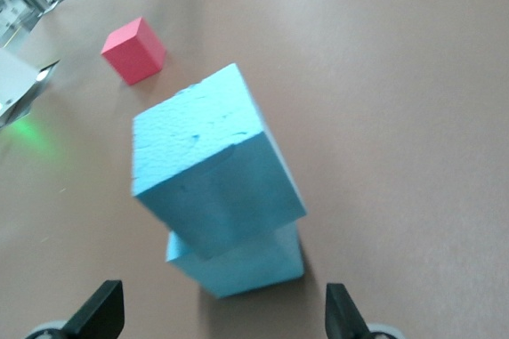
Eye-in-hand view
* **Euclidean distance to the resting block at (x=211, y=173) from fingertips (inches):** 2.5
